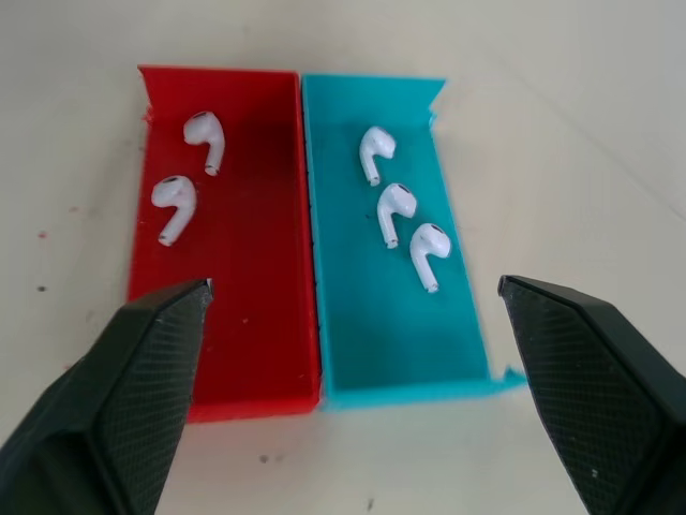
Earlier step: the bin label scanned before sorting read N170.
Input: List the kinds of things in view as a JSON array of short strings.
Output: ["white earbuds", "red tray", "teal tray", "black gripper fingers", "pale tabletop"]
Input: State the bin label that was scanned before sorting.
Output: The scanned bin label was N170.
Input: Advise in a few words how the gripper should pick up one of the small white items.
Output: Grip gently by the stem.
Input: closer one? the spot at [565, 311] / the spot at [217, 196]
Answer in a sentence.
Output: Between the spot at [565, 311] and the spot at [217, 196], the one that comes first in depth is the spot at [565, 311].
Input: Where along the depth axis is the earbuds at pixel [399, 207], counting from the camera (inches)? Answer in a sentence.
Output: Seen from the camera, the earbuds at pixel [399, 207] lie at a depth of 8.6 in.
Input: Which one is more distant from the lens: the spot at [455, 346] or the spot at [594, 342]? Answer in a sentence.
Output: Of the pair the spot at [455, 346] and the spot at [594, 342], the one farther out is the spot at [455, 346].
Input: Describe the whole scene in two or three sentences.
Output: A red tray and a teal tray sit side by side on a pale, slightly speckled surface. Two white earbuds lie in the red tray and three lie in the teal one. Two black gripper fingers reach in from the lower left and lower right.
